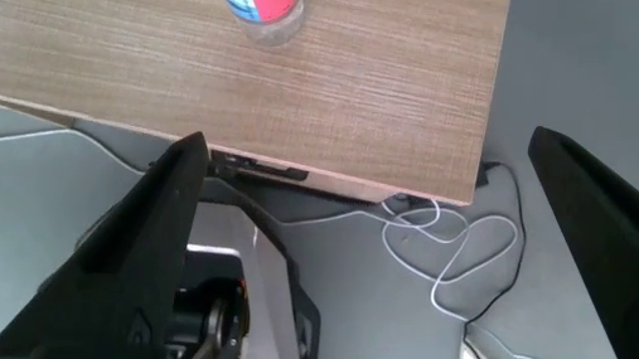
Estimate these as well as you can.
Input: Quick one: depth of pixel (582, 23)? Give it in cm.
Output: roughly 111 cm
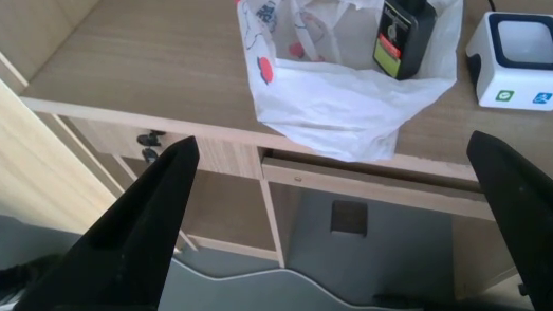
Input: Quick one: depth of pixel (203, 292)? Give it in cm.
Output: roughly 103 cm
